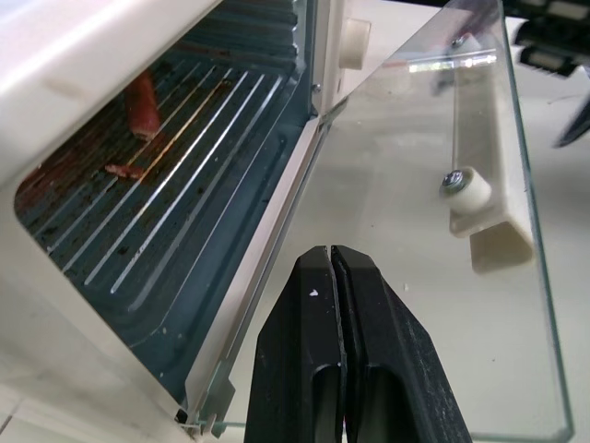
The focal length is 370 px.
Measured in 3D, the distance from the sausage tray seen at (176, 176) to pixel (143, 132) is 4.0 cm.
The range from the camera to the sausage tray seen at (176, 176) is 22.3 cm.
The real-world distance between pixel (116, 154) and pixel (341, 147) is approximately 18.2 cm.
The camera depth at pixel (330, 216) is 27.6 cm.
Between pixel (241, 117) and pixel (327, 88), the one closer to the camera is pixel (241, 117).
Between pixel (346, 203) and pixel (116, 154), the one more in the foreground is pixel (116, 154).
